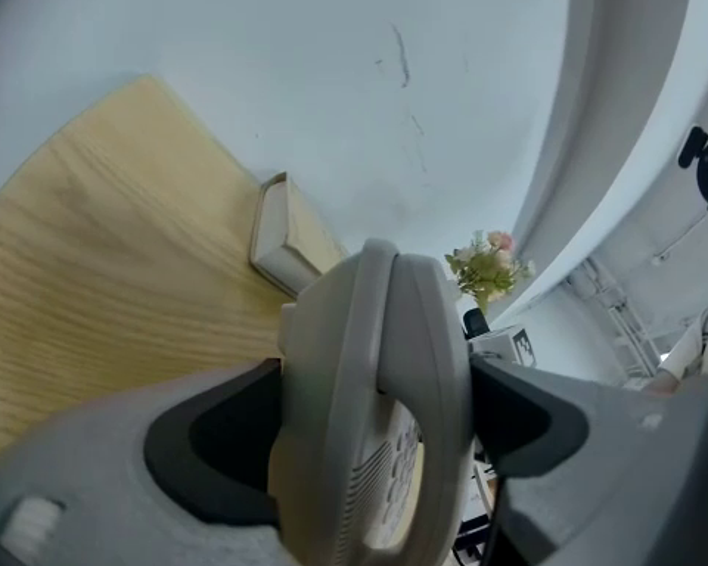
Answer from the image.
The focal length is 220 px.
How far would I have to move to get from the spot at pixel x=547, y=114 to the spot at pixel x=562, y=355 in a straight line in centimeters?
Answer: 346.4 cm.
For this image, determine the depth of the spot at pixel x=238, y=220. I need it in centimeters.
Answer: 21.3 cm.
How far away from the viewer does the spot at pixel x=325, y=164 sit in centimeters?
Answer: 30.1 cm.
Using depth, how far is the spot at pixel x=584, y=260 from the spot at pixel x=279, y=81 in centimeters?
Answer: 341.8 cm.
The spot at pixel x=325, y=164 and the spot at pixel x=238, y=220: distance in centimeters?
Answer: 16.0 cm.
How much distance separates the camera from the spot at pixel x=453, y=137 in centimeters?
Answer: 31.3 cm.
